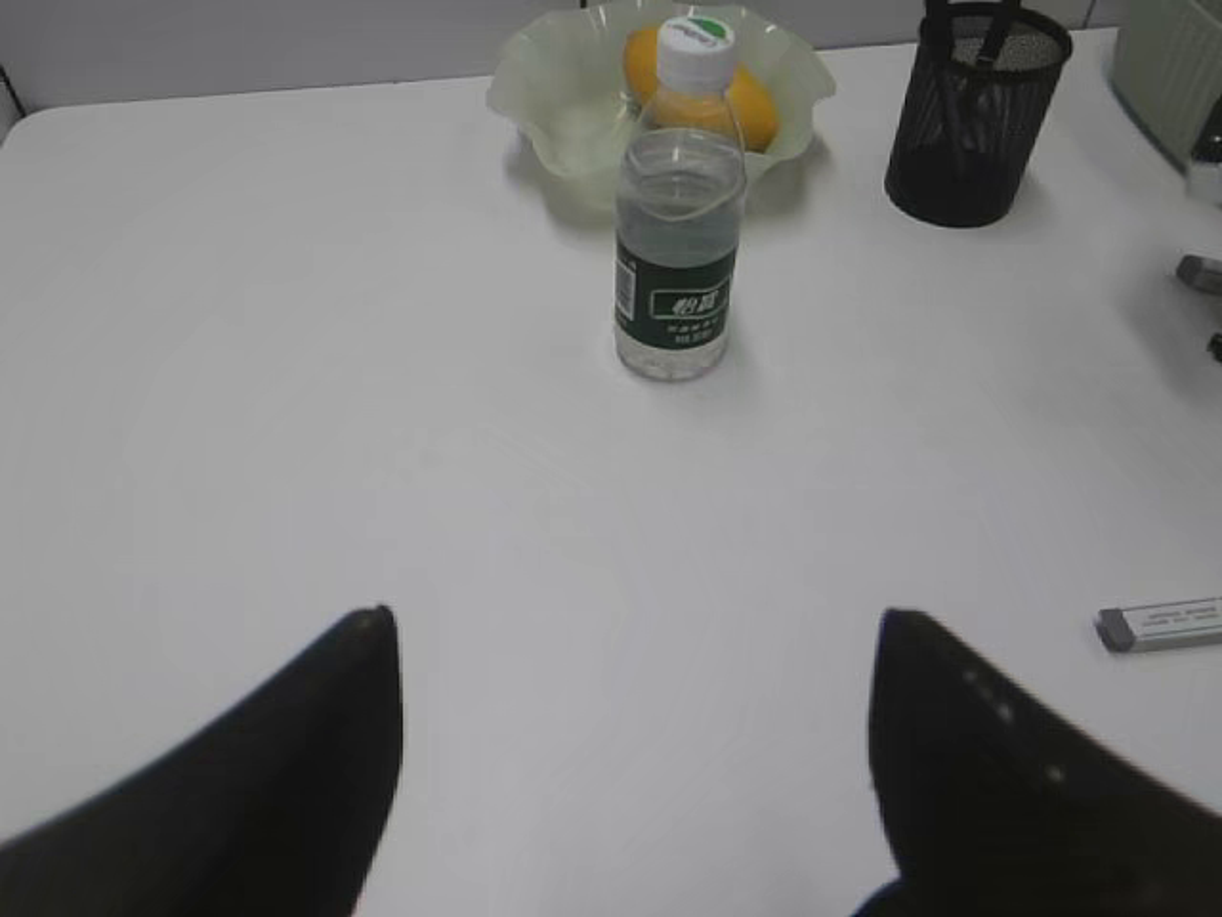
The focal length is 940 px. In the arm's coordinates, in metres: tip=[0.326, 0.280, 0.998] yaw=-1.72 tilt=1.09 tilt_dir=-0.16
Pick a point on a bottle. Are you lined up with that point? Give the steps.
Bottle: at (680, 191)
Going straight down, the gripper lands: below the picture
Error right in the picture ≈ 0.025 m
Error up in the picture ≈ 0.289 m
Picture right, in the arm's axes = (cos(yaw), sin(yaw)) = (cos(-1.72), sin(-1.72)) = (-0.149, -0.989)
Picture up, in the arm's axes = (-sin(yaw), cos(yaw)) = (0.989, -0.149)
Move = error right × picture right + error up × picture up = 0.025 × (-0.149, -0.989) + 0.289 × (0.989, -0.149) = (0.282, -0.068) m
Goal = tip + move = (0.326, 0.280) + (0.282, -0.068) = (0.608, 0.212) m
Distance to move = √(0.282² + (-0.068)²) = 0.290 m
Lined up (within 0.02 m)? 0.290 ≥ 0.02, so no
